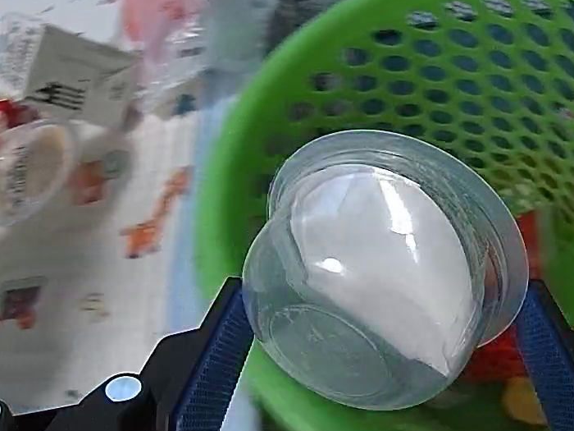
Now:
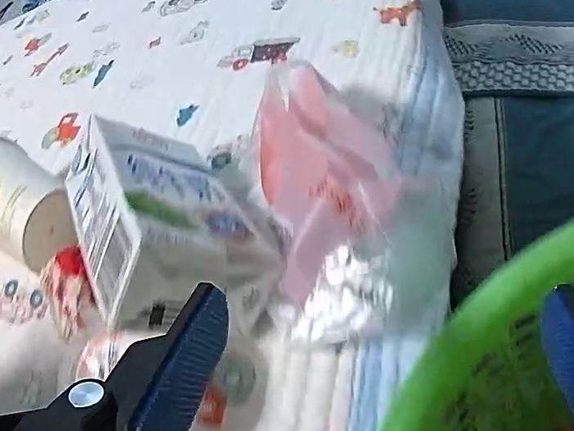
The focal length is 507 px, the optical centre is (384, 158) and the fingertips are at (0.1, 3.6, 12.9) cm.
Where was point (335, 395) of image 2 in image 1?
[184, 143]
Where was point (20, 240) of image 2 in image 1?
out of view
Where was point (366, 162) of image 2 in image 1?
out of view
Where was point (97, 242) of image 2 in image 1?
[13, 63]
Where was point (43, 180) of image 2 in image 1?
out of view
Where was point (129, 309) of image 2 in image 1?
[35, 85]
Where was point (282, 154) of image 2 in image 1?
[139, 5]
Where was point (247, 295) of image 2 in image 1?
[115, 87]
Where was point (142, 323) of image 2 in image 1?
[42, 98]
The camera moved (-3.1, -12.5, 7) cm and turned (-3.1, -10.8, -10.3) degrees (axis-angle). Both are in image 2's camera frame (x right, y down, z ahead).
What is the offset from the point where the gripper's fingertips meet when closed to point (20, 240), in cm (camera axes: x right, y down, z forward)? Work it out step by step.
In image 1: out of view, so can't triangulate
Depth ≈ 21.0 cm
Right of the camera ≈ -18.9 cm
Down from the camera ≈ 4.3 cm
From the fingertips = (right, down, depth) − fingertips = (-18.9, 4.3, 21.0) − (0.1, 3.6, 12.9) = (-19.0, 0.7, 8.1) cm
Would the fingertips close on that exact spot? no
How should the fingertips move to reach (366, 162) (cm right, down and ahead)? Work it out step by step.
In image 1: out of view, so can't triangulate
Depth ≈ 17.4 cm
Right of the camera = (x − centre x) × depth ÷ focal length = (366 − 384) × 17.4 ÷ 507 = -0.6 cm
Down from the camera = (y − centre y) × depth ÷ focal length = (162 − 158) × 17.4 ÷ 507 = 0.1 cm
From the fingertips = (right, down, depth) − fingertips = (-0.6, 0.1, 17.4) − (0.1, 3.6, 12.9) = (-0.7, -3.5, 4.5) cm
Would the fingertips close on that exact spot? no
